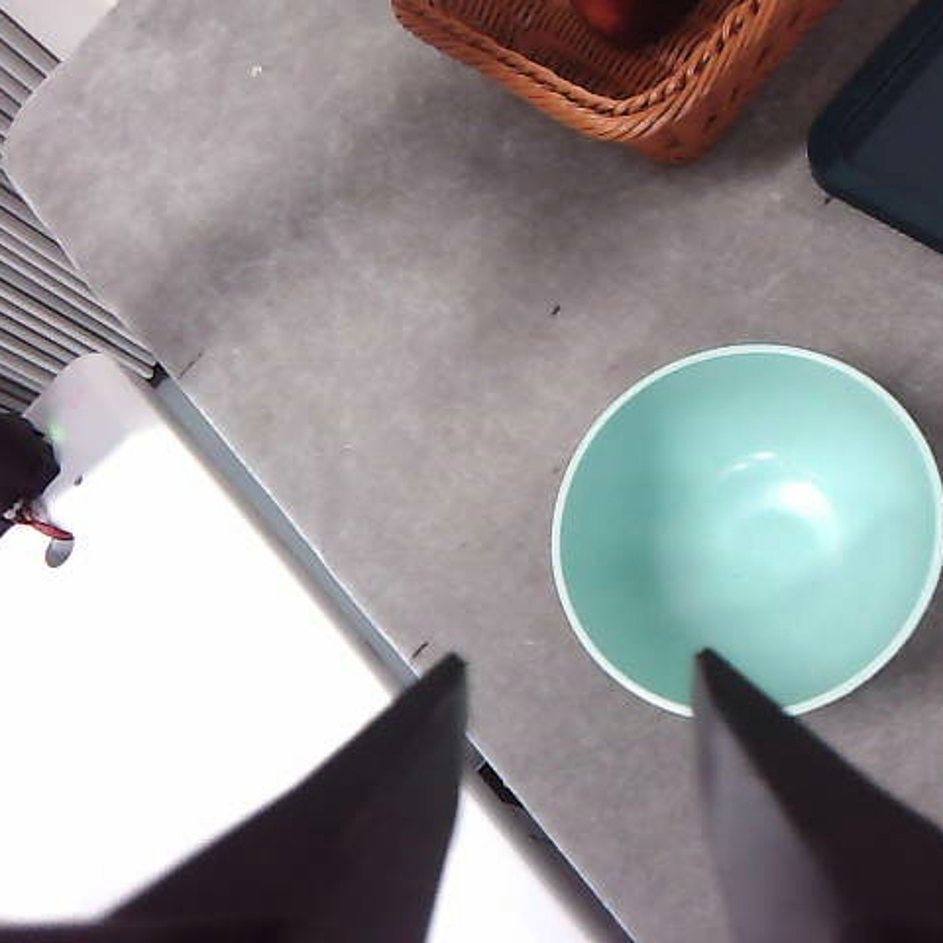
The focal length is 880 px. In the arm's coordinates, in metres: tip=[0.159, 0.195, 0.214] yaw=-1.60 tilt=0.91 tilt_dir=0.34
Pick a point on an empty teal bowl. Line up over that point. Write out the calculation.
Empty teal bowl: at (751, 523)
Where the gripper would land: (827, 809)
Offset right in the picture ~ -0.015 m
Offset up in the picture ~ 0.097 m
Picture right, in the arm's axes = (cos(yaw), sin(yaw)) = (cos(-1.60), sin(-1.60)) = (-0.029, -1.000)
Picture up, in the arm's axes = (-sin(yaw), cos(yaw)) = (1.000, -0.029)
Move = offset right * picture right + offset up * picture up = -0.015 * (-0.029, -1.000) + 0.097 * (1.000, -0.029) = (0.097, 0.012) m
Goal = tip + move = (0.159, 0.195) + (0.097, 0.012) = (0.256, 0.207) m
Distance to move = sqrt(0.097**2 + 0.012**2) = 0.098 m
Lined up before the move (within 0.02 m)? 0.098 >= 0.02, so no
